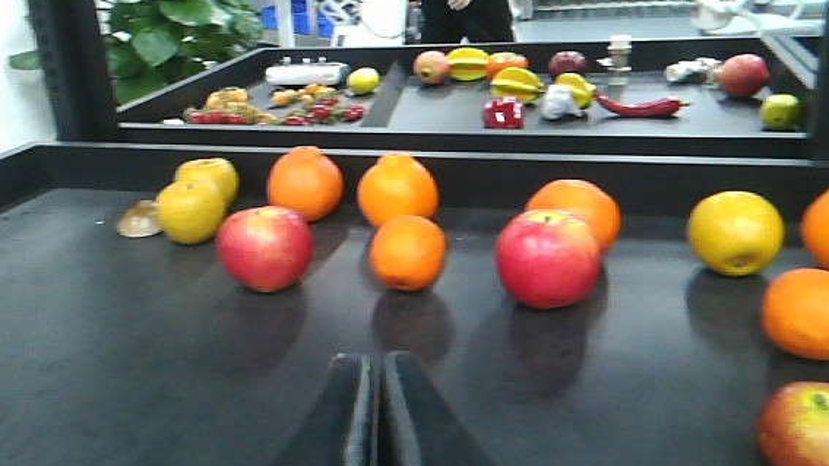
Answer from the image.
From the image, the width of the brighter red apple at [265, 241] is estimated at 9.8cm.
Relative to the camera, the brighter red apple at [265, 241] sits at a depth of 73.0cm.
